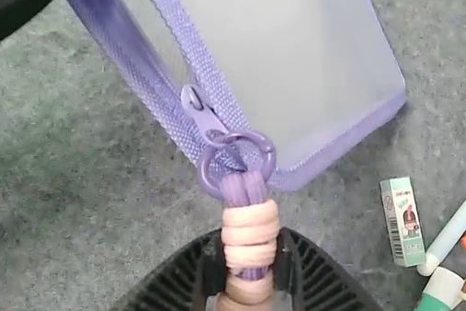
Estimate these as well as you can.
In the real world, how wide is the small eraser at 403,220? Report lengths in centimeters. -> approx. 2.1 cm
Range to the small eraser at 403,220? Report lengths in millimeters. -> approx. 283 mm
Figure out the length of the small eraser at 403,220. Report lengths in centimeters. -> approx. 6.0 cm
